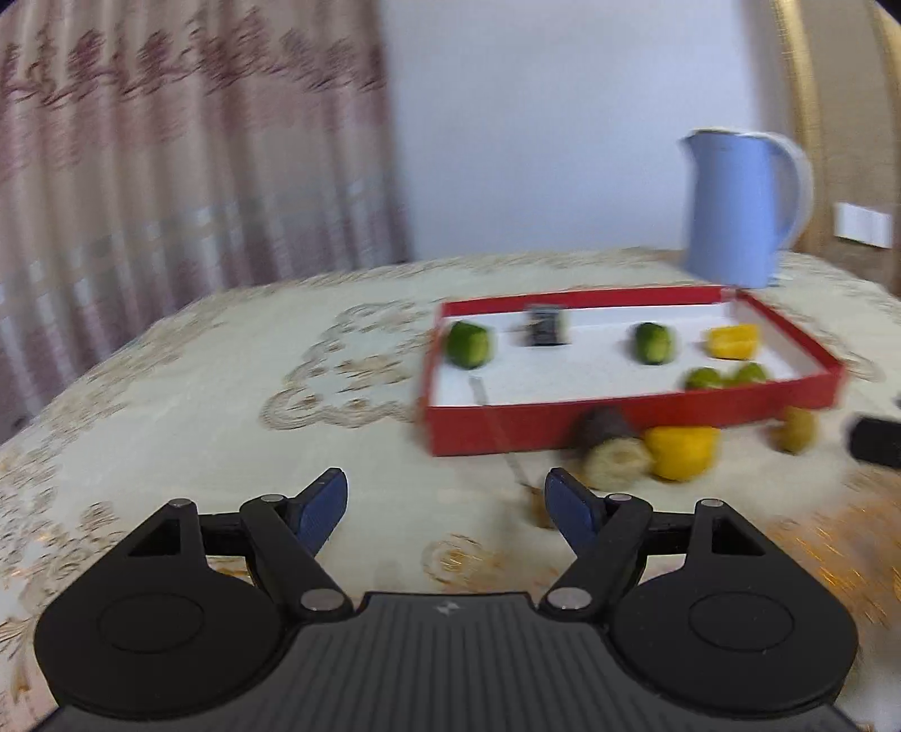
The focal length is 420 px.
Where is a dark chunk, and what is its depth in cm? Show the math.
Location: (544, 327)
Opposite edges: (546, 304), (546, 346)
Apparent size = 346 - 304 = 42 px
Real size ≈ 3.5 cm
Depth = focal length * real size / apparent size = 420 * 3.5 / 42 = 35.0 cm
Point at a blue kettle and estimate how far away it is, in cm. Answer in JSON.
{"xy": [738, 209], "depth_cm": 45.1}
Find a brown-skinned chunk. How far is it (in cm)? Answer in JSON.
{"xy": [611, 451], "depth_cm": 19.3}
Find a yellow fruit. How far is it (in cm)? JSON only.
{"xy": [682, 451], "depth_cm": 19.3}
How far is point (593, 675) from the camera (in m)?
0.043
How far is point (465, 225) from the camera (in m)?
1.342
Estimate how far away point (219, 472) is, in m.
0.244
